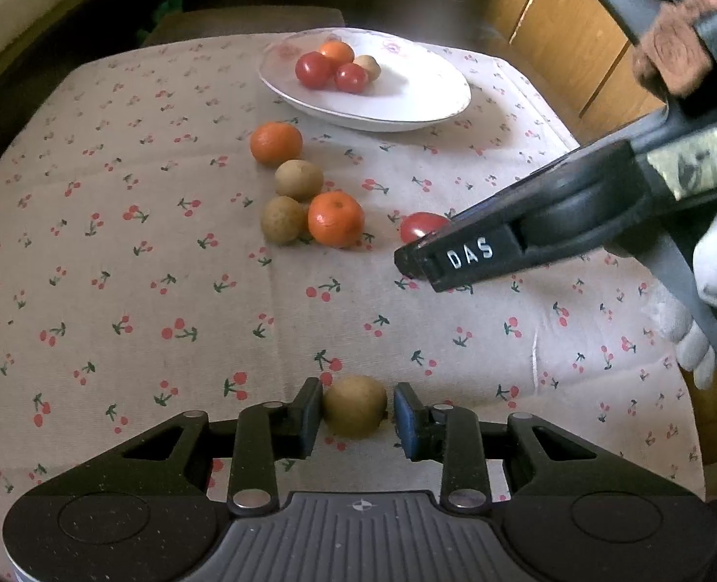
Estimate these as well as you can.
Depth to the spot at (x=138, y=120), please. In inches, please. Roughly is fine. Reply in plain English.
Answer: The depth of the spot at (x=138, y=120) is 10 inches.
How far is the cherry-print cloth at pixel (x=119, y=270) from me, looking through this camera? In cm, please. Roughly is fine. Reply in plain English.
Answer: The cherry-print cloth at pixel (x=119, y=270) appears at a camera distance of 18 centimeters.
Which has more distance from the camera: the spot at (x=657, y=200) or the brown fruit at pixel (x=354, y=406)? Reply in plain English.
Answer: In this photo, of the brown fruit at pixel (x=354, y=406) and the spot at (x=657, y=200), the more distant one is the brown fruit at pixel (x=354, y=406).
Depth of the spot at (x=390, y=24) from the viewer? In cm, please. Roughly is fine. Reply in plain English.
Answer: The estimated depth of the spot at (x=390, y=24) from the camera is 104 centimeters.
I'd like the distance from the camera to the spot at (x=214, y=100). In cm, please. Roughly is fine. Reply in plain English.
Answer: In this image, the depth of the spot at (x=214, y=100) is roughly 27 centimeters.
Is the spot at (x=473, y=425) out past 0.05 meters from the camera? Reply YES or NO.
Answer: YES
